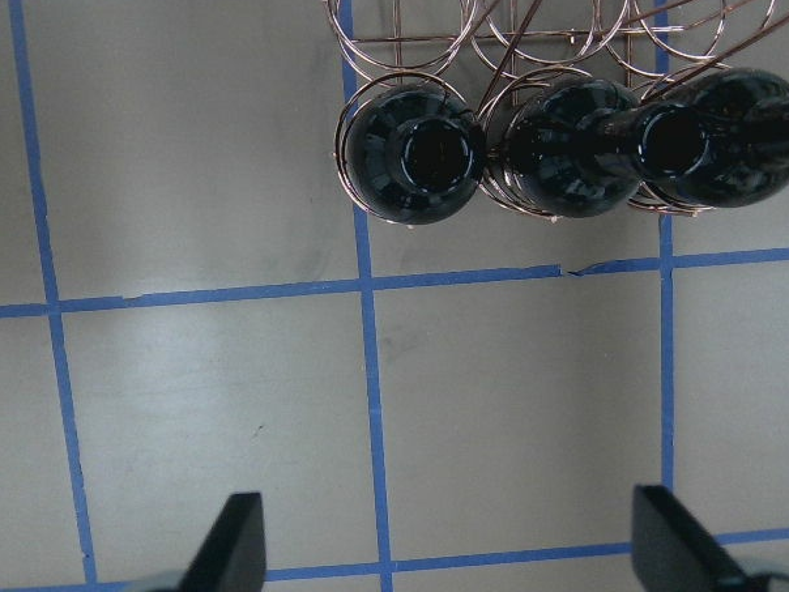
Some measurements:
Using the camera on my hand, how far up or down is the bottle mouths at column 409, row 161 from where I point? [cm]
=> up 9.5 centimetres
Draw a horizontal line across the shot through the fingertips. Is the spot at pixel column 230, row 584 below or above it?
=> below
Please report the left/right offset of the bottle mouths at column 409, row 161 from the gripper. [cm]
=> left 0.8 centimetres
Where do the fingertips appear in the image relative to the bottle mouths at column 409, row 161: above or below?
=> below
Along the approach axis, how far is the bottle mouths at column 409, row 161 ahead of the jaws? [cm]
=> roughly 6.1 centimetres
